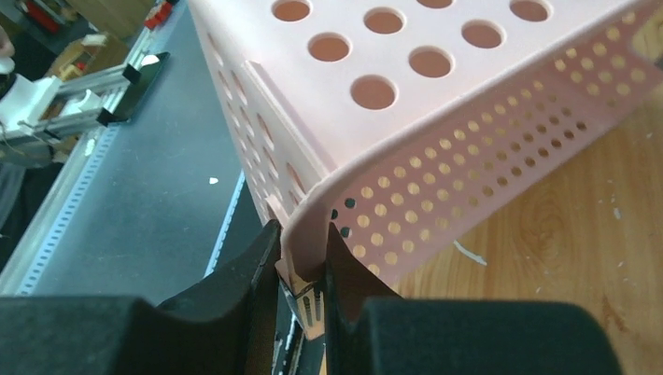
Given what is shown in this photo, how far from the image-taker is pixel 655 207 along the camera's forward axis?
28.4 centimetres

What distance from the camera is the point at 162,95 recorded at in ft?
2.25

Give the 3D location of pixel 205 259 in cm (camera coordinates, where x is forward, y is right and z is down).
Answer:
(44.9, -14.2, 8.1)

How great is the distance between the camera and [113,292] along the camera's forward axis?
0.49 meters

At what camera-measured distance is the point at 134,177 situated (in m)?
0.60

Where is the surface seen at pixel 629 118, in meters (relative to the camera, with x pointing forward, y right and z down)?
(0.321, 0.236, -0.055)

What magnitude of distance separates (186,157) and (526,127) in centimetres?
44.6

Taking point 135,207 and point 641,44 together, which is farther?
point 135,207

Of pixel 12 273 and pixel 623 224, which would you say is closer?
pixel 623 224

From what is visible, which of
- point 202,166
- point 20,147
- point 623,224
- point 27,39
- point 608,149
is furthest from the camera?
point 27,39

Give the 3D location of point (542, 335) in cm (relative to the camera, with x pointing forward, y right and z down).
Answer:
(3.3, 1.7, 1.2)

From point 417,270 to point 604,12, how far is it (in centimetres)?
25.4

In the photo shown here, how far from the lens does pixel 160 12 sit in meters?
0.83

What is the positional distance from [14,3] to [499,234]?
544.8 centimetres

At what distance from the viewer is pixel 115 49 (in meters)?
2.08

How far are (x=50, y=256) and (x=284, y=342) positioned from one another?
18.06 inches

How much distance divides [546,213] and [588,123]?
0.245ft

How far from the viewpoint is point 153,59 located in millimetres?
759

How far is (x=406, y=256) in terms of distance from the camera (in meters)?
0.24

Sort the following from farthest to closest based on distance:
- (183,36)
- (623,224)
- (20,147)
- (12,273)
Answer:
(20,147)
(183,36)
(12,273)
(623,224)

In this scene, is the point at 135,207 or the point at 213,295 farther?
the point at 135,207

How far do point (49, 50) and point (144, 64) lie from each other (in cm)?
400.9

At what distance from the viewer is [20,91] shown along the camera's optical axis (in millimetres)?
840
